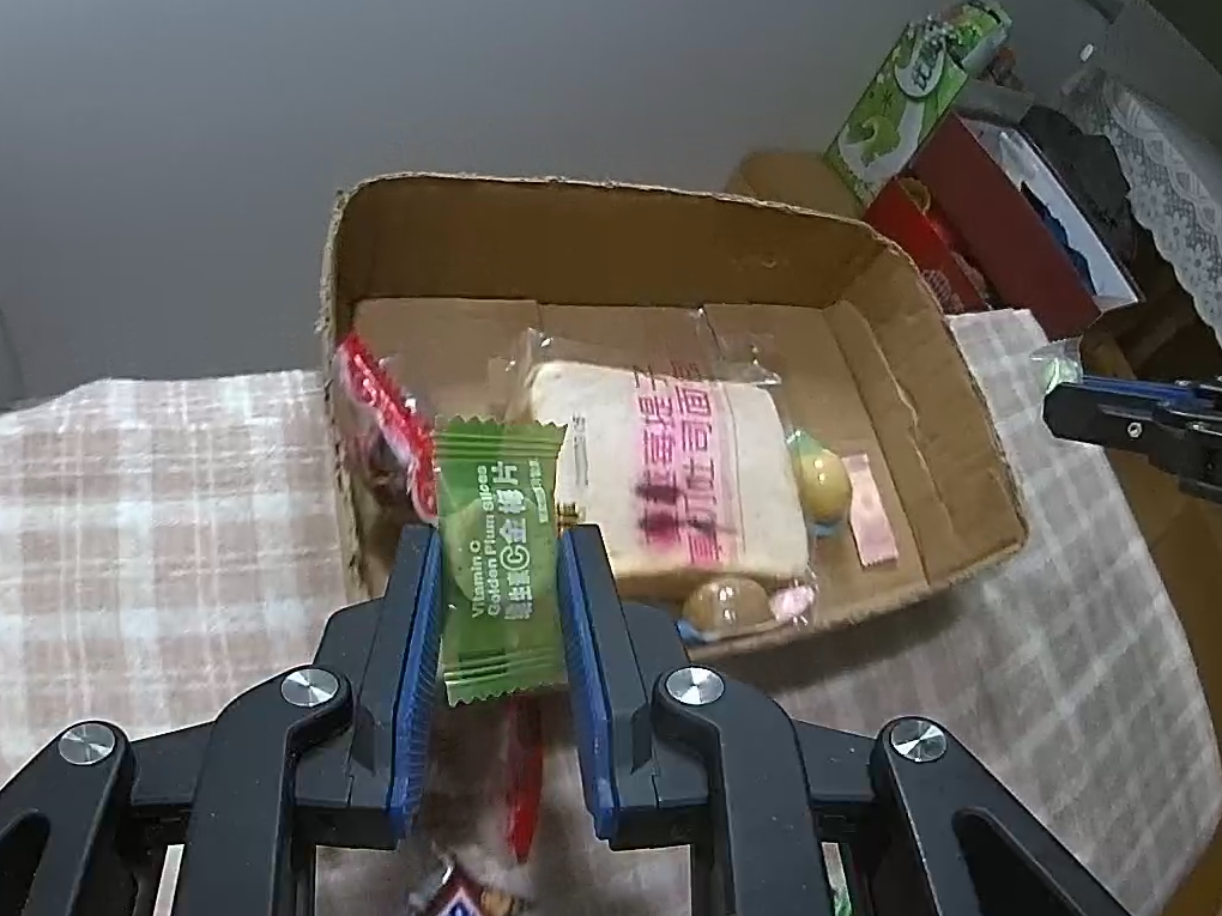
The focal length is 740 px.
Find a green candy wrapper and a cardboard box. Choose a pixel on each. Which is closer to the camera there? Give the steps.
Green candy wrapper: at (491, 471), depth ~ 12.9 cm
Cardboard box: at (439, 271), depth ~ 28.6 cm
Compare the depths: 12.9 < 28.6
Closer: green candy wrapper
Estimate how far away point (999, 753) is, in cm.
23.9
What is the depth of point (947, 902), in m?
0.042
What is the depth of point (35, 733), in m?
0.172
